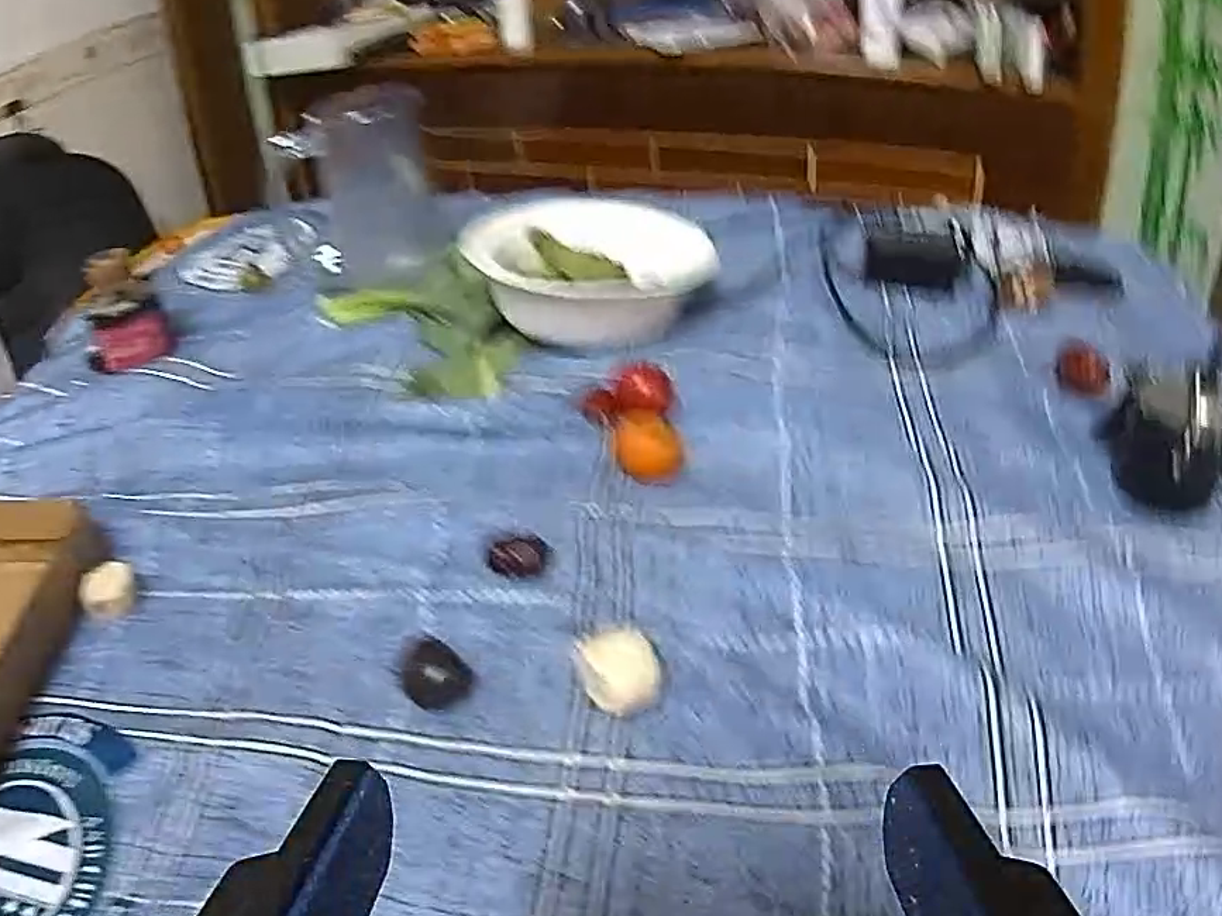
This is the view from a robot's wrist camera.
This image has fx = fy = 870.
In the camera image, the red fruit at x=644, y=388 is absent from which side of the black gadget: right or left?
=> right
Suppose the image is rotated so its left edge becomes the top edge. Would the black gadget be below or above the red fruit at x=644, y=388?
=> below
